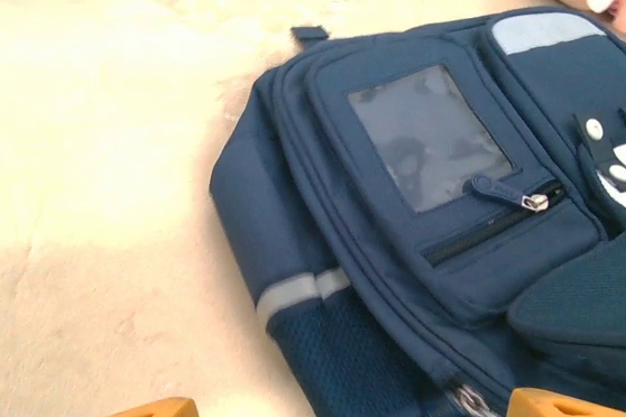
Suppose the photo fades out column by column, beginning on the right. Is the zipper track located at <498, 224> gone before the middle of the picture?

Yes

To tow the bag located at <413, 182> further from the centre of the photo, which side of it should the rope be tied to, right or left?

Right

